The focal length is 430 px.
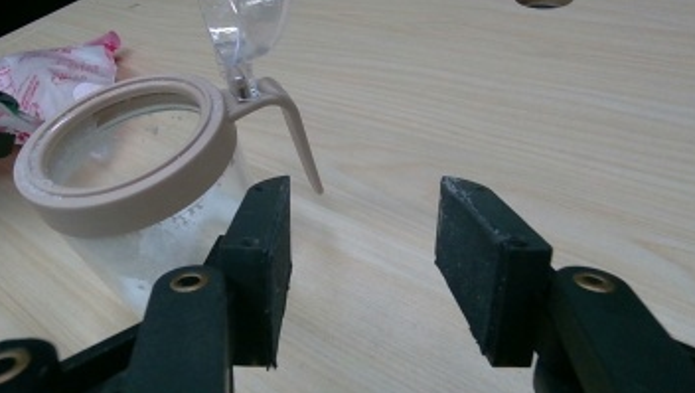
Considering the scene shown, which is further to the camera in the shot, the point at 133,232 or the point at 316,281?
the point at 316,281

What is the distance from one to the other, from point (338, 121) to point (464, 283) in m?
0.219

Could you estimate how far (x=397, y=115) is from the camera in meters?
0.293

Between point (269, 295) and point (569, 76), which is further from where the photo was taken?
point (569, 76)

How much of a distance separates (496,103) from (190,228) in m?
0.222

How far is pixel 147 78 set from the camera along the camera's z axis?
0.179 metres

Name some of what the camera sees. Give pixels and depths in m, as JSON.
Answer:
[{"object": "jar", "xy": [123, 149], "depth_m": 0.180}]

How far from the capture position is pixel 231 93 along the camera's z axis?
0.164 meters

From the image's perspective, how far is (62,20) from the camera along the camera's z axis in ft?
1.619

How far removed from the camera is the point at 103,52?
0.361m

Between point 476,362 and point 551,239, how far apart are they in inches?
2.95

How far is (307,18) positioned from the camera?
41.5cm

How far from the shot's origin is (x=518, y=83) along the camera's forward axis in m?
0.303

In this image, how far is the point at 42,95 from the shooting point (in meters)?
0.278

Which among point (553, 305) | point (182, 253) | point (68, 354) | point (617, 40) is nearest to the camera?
point (553, 305)

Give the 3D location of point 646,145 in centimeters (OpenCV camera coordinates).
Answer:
(17.0, -2.9, 25.0)

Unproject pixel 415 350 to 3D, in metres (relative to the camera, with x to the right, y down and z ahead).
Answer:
(0.028, 0.064, 0.182)

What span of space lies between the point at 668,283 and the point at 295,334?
0.164 m
